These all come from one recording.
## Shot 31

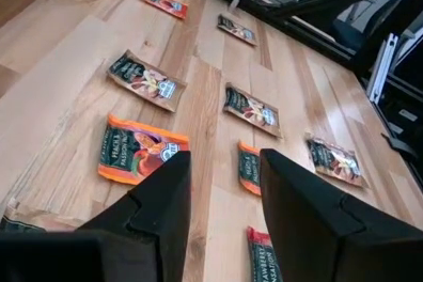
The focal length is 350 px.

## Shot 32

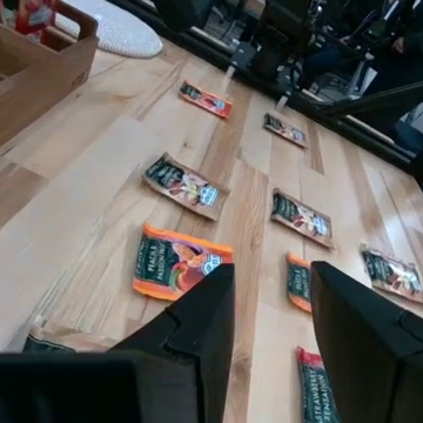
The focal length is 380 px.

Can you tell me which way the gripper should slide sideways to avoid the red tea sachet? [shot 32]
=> left
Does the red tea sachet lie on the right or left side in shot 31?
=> left
